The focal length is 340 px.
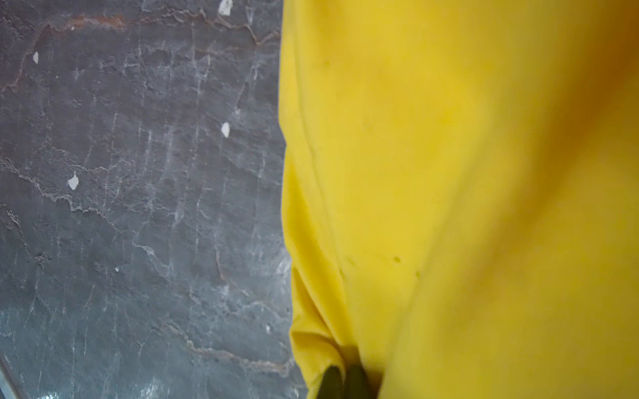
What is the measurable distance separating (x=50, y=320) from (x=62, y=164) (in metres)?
0.075

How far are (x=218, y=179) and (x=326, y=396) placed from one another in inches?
3.14

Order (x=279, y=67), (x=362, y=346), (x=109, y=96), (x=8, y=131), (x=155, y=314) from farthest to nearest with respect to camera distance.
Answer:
(x=8, y=131) → (x=109, y=96) → (x=155, y=314) → (x=279, y=67) → (x=362, y=346)

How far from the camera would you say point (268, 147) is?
0.119 meters

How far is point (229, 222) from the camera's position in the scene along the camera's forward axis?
127 mm

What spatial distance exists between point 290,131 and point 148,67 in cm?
8.3

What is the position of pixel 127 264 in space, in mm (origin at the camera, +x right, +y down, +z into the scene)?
(-84, 26, 156)

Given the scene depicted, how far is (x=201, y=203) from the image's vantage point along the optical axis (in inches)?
5.27

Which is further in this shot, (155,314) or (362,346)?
(155,314)

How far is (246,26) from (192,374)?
0.122m

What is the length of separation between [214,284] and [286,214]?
1.65 inches

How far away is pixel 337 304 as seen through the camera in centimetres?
10.2

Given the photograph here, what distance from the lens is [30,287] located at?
0.647ft

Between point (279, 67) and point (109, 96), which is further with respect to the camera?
point (109, 96)

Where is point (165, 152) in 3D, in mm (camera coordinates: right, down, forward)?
(-63, -18, 145)

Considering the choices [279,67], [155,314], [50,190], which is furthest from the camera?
[50,190]

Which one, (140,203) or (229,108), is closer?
(229,108)

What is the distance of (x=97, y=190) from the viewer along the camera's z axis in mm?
168

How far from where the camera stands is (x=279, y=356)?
0.114 metres

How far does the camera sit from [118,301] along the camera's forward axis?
0.158 meters

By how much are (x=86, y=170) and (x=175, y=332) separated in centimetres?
9.0

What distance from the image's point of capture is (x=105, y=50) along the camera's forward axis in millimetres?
169

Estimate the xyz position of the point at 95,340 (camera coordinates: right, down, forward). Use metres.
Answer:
(-0.103, 0.061, 0.166)
